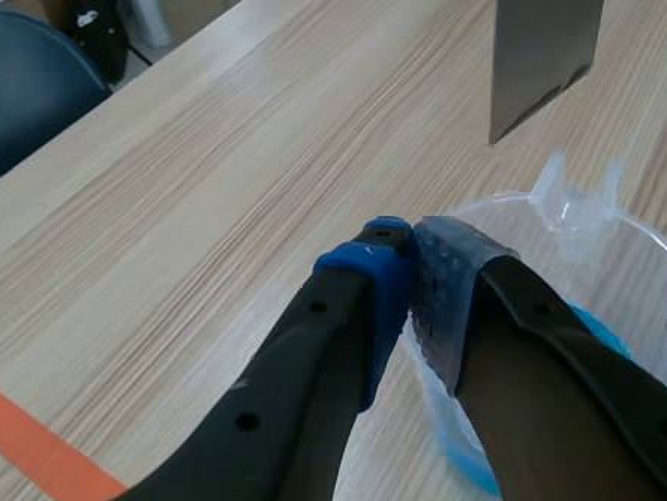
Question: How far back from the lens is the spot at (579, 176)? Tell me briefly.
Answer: It's roughly 33.5cm from the lens.

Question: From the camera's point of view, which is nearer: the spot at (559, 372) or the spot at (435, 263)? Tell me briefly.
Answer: The spot at (559, 372) is nearer.

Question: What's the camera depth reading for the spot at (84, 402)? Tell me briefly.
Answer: Close to 28.2cm.

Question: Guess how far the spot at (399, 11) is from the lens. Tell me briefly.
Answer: It's 51.0cm away.

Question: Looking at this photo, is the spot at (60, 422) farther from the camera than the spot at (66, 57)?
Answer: No

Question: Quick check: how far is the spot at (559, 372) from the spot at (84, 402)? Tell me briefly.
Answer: They're about 25.8cm apart.

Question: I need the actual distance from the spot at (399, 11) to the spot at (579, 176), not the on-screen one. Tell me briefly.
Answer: Looks like 25.6cm.

